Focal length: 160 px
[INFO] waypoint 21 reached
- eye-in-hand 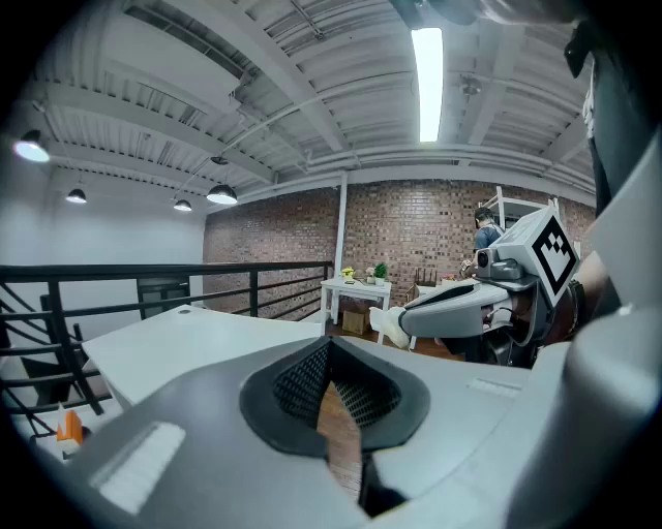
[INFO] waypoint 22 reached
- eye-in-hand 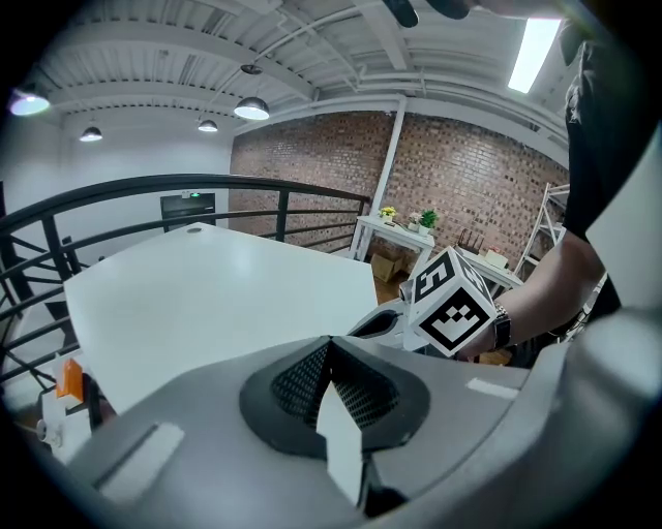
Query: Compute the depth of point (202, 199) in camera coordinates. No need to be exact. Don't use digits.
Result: Four hundred forty-five centimetres.
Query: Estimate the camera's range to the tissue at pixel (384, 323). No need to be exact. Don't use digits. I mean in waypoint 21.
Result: Fifteen centimetres.
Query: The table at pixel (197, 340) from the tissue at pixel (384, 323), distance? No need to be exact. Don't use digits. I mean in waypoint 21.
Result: Sixty-seven centimetres.
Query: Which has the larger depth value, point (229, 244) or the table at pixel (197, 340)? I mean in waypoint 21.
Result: Point (229, 244).
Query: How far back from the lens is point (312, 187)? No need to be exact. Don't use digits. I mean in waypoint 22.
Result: One hundred thirty-two centimetres.
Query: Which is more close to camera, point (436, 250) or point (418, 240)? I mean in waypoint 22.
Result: Point (418, 240).
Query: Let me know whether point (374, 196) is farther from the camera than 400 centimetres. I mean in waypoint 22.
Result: No.
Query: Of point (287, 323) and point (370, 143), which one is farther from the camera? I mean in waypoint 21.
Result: Point (370, 143).
